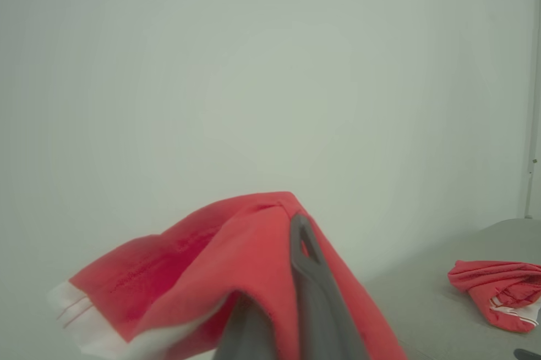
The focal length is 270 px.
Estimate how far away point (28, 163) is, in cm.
40.5
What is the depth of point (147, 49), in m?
0.468
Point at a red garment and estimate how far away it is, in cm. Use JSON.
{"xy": [503, 284], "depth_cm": 49.9}
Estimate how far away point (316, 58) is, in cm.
65.8
